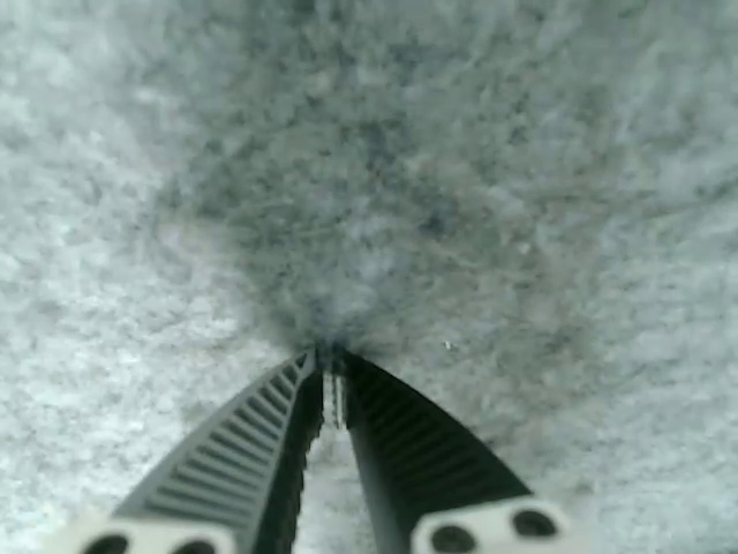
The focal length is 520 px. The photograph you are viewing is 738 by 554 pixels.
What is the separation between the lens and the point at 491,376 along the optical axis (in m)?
0.137

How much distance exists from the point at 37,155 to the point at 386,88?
0.193 ft

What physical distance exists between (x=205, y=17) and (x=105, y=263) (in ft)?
0.173

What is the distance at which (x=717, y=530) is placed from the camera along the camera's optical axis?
22.1 cm

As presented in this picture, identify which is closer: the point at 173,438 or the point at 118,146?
the point at 118,146

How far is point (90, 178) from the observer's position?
0.091 meters

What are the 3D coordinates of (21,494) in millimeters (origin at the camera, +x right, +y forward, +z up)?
(-106, 165, -69)

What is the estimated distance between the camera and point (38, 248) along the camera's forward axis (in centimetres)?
10.0

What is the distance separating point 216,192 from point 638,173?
7.8cm

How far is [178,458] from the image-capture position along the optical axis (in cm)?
9.1

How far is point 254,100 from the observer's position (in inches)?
3.33

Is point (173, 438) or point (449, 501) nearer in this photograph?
point (449, 501)

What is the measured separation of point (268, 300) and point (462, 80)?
0.060 m

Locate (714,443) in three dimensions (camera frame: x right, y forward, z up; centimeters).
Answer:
(11.2, 16.4, -5.3)

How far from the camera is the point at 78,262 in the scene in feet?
0.338

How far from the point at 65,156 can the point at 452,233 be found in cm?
7.1

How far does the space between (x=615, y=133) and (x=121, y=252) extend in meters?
0.094

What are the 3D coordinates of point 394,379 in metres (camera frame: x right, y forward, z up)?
(0.008, 0.114, -0.023)

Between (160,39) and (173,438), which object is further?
(173,438)

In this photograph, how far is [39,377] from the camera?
127mm

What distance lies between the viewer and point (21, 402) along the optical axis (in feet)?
0.438
